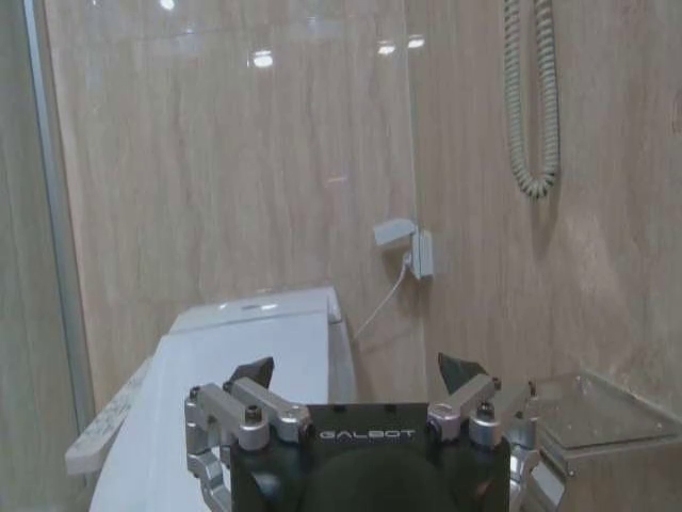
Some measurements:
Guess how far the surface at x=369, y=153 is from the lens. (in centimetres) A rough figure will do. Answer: Somewhere near 102 centimetres.
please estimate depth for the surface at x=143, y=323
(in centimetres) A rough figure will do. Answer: Roughly 102 centimetres from the viewpoint.
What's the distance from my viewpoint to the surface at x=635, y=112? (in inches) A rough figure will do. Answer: It's roughly 12 inches from the lens.
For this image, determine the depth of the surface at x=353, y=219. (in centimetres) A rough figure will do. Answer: The camera is 102 centimetres from the surface at x=353, y=219.
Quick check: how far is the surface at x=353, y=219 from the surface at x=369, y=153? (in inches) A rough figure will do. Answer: Close to 6 inches.
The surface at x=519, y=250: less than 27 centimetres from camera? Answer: Nope.
